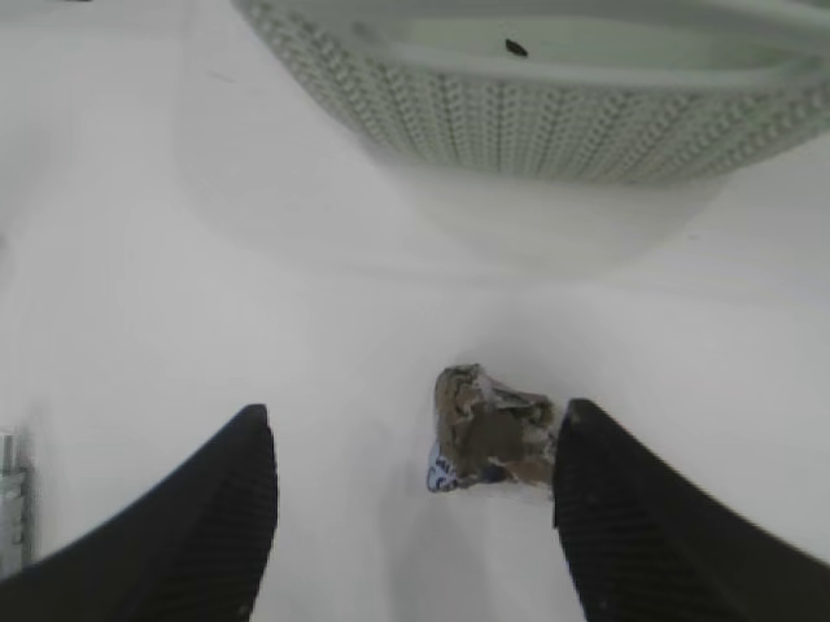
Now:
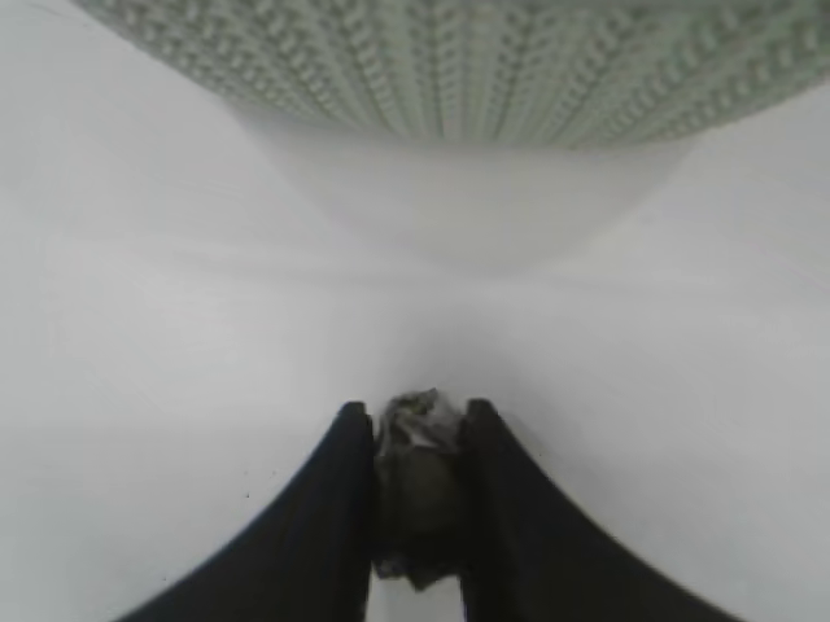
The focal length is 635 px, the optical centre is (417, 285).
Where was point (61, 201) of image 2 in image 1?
[241, 224]
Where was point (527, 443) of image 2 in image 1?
[602, 408]
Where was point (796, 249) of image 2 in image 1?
[811, 261]
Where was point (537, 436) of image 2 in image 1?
[610, 402]
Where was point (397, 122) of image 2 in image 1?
[508, 164]
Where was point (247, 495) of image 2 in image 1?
[385, 445]
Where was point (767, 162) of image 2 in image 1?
[786, 194]
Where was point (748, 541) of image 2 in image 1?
[778, 484]
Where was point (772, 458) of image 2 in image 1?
[795, 421]
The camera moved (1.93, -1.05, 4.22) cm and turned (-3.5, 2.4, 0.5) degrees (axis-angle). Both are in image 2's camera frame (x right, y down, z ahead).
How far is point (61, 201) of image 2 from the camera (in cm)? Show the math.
Match in image 1: (241, 224)
Lens distortion: small
With the camera's turn undone = (241, 224) rotated by (3.5, -2.4, -0.5) degrees = (210, 185)
Disparity in x = 210 - 61 = 149 px
Pixels from centre = 210 - 417 = -207 px
Depth = (focal length * move right - pixels from centre * move ahead) / disparity = (635 * 1.93 - (-207) * 4.22) / 149 = (1225.55 - (-873.54)) / 149 = 2099.09 / 149 = 14.1 cm
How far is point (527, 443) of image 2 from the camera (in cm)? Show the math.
Match in image 1: (602, 408)
Lens distortion: small
With the camera's turn undone = (602, 408) rotated by (3.5, -2.4, -0.5) degrees = (573, 366)
Disparity in y = 366 - 443 = -77 px
Pixels from centre = 366 - 285 = 81 px
Depth = (focal length * move down - pixels from centre * move ahead) / disparity = (635 * (-1.05) - 81 * 4.22) / (-77) = (-666.75 - 341.82) / (-77) = -1008.57 / (-77) = 13.1 cm
